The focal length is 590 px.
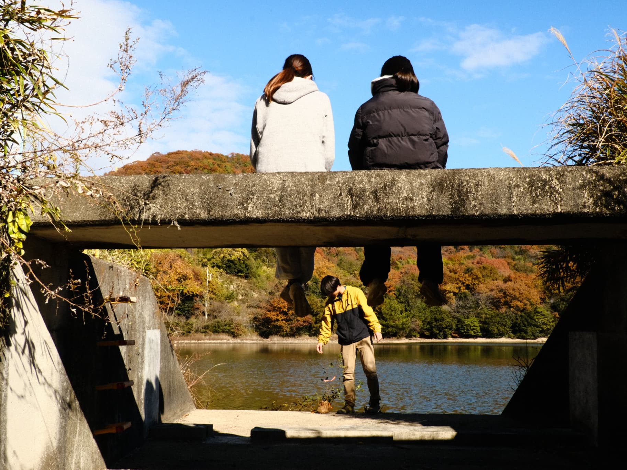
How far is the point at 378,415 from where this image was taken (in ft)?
21.1

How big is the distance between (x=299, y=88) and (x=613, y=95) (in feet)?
7.57

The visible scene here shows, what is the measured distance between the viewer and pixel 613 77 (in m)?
4.45

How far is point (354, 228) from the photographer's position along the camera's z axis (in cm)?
311

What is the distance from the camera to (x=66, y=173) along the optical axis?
2.82 meters

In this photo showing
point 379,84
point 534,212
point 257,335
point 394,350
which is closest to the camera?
point 534,212

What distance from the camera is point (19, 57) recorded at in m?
2.62

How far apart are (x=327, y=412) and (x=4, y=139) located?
18.6ft

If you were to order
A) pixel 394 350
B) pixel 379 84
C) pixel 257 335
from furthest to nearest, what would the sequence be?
pixel 257 335 → pixel 394 350 → pixel 379 84

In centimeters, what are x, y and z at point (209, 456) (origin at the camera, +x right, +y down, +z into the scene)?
(-85, 182, 484)

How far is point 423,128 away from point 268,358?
1028 centimetres

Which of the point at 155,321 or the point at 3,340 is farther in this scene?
the point at 155,321

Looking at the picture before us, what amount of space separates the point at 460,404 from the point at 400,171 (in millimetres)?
5859

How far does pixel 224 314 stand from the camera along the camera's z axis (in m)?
20.6

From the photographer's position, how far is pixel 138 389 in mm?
5226

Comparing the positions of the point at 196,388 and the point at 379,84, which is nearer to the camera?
the point at 379,84

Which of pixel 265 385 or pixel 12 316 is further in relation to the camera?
pixel 265 385

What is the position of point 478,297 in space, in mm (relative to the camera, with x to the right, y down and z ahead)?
(6069, 2318, 21630)

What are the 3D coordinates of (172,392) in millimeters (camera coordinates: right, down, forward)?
(-1537, 1717, 6417)

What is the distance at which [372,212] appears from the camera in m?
2.79

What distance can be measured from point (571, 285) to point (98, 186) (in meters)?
6.38

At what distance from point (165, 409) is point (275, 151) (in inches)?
134

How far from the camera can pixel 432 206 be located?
9.12 ft
